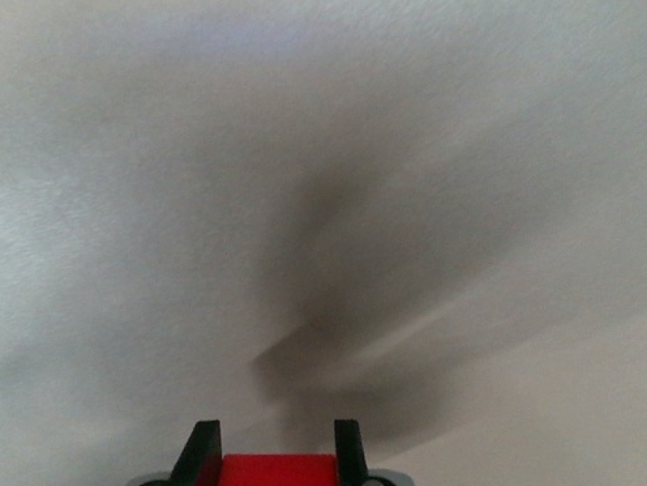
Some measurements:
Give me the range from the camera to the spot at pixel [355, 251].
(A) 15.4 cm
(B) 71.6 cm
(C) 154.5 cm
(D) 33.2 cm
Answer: A
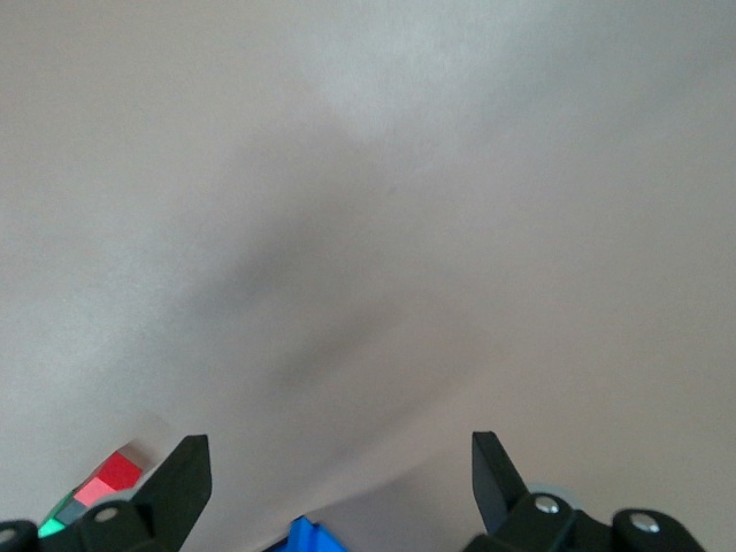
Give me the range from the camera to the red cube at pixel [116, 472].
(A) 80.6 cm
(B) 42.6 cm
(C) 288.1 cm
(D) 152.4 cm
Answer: B
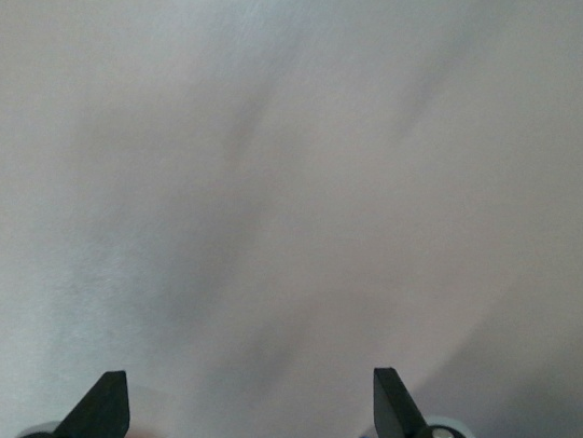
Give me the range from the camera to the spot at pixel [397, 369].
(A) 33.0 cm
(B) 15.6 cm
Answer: A
